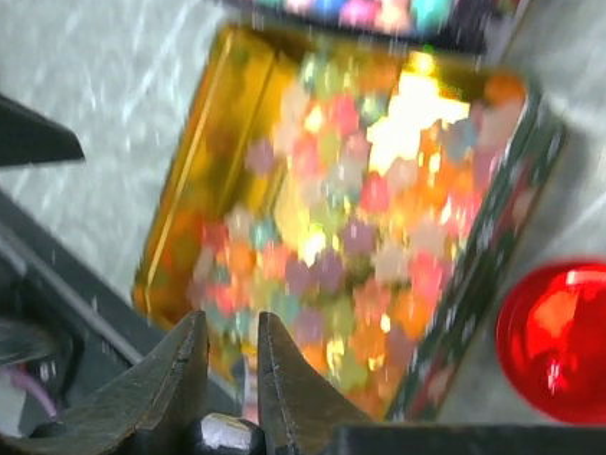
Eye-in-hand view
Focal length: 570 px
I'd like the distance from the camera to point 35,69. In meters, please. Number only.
0.523
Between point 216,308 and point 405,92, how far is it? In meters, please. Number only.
0.161
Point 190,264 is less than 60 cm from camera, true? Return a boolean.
True
